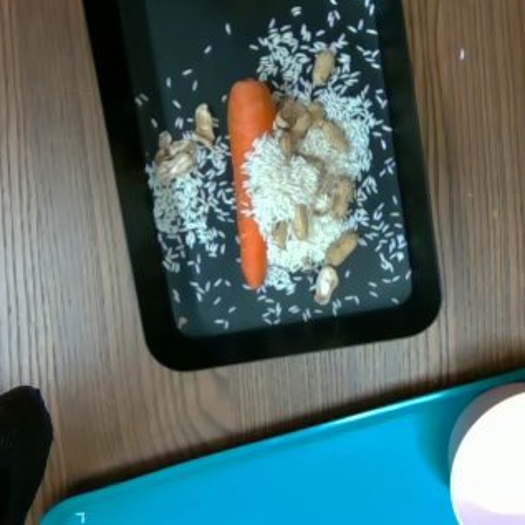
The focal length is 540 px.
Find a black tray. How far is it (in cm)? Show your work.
Pixel: (159, 12)
Edge pixels: (113, 155), (415, 112)
Span in the image = sqrt((415 - 113)^2 + (155 - 112)^2) = 305 px
Physical span: about 20.4 cm
Distance from the camera = focal length * physical span / span in the image = 540 * 20.4 / 305 = 36.1 cm
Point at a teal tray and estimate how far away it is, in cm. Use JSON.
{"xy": [355, 469], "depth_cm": 38.5}
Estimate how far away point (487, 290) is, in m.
0.38
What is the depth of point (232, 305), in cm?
37.1
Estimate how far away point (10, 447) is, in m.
0.08
